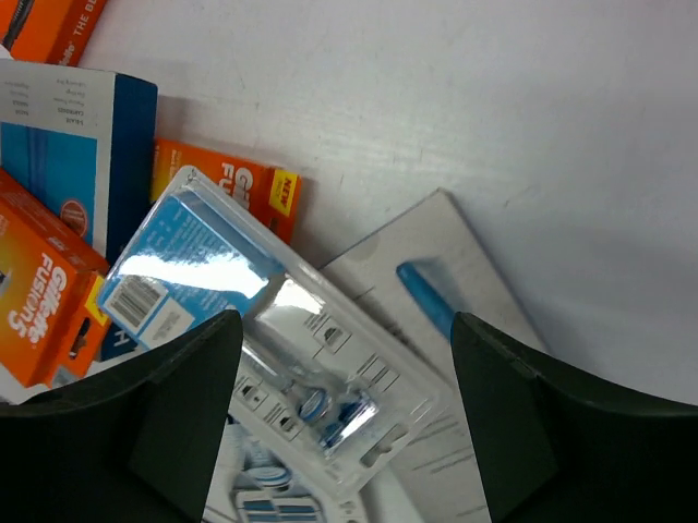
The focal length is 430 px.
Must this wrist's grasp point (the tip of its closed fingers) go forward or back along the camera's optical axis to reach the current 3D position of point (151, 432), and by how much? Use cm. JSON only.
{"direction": "back", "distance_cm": 6.6}

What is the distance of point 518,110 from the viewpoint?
240 millimetres

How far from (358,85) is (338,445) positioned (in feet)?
0.708

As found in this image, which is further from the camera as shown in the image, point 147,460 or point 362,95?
point 362,95

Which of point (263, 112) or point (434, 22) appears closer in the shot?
point (434, 22)

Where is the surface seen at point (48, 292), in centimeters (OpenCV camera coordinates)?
(-18.2, 2.0, 26.0)

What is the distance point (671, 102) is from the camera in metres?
0.217

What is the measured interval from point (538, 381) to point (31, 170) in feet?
1.086

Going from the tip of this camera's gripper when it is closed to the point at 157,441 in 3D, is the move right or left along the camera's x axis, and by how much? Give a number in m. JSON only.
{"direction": "left", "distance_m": 0.035}

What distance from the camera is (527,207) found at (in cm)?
24.5

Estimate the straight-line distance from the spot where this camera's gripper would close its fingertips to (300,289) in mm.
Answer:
88

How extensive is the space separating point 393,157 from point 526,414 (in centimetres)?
20.5

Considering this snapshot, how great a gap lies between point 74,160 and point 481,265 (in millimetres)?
256

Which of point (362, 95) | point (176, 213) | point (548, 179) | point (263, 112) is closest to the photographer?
point (176, 213)

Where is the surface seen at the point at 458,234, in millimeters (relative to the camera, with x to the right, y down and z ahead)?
(59, -13, 225)

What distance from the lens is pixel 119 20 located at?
0.320 metres

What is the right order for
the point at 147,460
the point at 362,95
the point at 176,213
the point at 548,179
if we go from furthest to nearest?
1. the point at 362,95
2. the point at 548,179
3. the point at 176,213
4. the point at 147,460

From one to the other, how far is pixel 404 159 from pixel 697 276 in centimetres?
16.9

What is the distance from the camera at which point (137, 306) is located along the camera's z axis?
23.1cm

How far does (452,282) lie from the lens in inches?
9.02

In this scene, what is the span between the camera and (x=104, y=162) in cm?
26.2

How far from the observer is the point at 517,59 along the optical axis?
0.780ft

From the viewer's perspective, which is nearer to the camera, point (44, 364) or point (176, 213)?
point (176, 213)

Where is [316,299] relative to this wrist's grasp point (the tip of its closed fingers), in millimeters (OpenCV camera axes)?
(-13, 3, 85)

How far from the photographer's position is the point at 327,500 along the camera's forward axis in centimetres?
28.8

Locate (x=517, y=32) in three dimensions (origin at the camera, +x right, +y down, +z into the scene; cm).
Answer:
(9.5, -12.7, 23.6)
